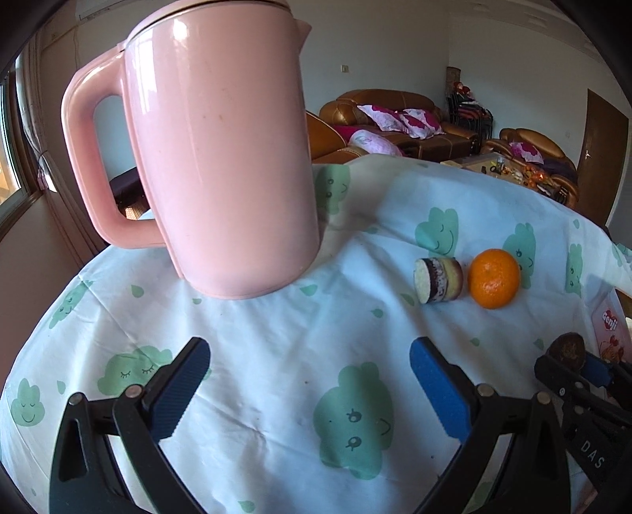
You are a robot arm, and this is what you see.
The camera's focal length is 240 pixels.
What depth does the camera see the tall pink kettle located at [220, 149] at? 116 millimeters.
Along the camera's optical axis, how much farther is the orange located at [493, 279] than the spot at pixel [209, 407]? 22 millimeters.
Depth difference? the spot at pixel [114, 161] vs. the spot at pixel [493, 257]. 1259 millimeters.
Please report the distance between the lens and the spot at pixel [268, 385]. 128 millimeters.
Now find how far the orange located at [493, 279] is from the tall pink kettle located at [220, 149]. 200 millimeters.
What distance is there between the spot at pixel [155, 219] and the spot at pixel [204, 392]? 141 millimeters.
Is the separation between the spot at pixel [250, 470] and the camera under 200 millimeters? Yes.
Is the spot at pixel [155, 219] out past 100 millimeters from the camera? Yes.
